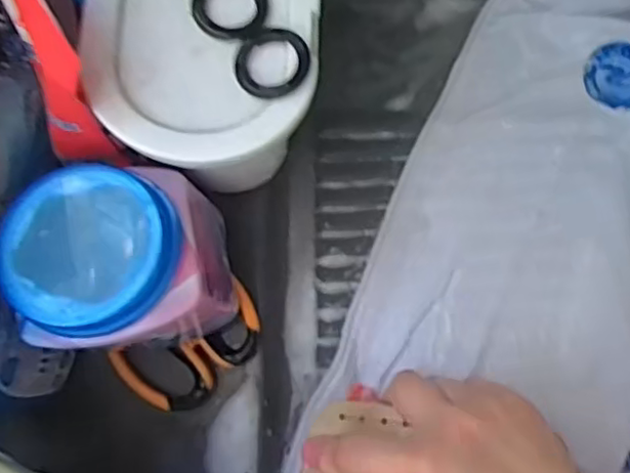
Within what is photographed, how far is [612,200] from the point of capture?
0.417m

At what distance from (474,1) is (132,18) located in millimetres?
280

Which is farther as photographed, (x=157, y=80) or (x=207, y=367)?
(x=207, y=367)

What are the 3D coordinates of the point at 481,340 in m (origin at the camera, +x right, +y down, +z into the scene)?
(0.110, 0.067, 0.415)

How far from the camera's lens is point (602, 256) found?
413 mm

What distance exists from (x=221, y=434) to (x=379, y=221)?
163 mm

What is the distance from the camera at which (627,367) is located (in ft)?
1.308

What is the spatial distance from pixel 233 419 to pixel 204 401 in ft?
0.067

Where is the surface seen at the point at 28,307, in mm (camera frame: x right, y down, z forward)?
(-121, 29, 297)

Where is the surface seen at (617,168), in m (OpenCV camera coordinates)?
(0.213, -0.047, 0.422)

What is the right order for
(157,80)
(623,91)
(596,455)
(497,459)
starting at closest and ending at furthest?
(157,80), (497,459), (596,455), (623,91)

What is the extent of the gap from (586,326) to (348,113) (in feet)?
0.722

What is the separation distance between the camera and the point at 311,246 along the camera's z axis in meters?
0.443

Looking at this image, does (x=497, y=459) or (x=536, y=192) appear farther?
(x=536, y=192)

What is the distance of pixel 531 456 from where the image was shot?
31.4cm

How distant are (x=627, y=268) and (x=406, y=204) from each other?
15.5 cm

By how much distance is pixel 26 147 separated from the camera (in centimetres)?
38.8

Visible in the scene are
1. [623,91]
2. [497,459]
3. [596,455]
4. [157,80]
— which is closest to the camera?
[157,80]

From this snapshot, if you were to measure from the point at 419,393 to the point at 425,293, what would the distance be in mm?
85

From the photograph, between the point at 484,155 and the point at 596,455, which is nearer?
the point at 596,455

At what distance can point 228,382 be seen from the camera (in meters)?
0.417

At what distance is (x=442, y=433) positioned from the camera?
12.56 inches

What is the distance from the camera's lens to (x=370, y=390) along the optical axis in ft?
1.342
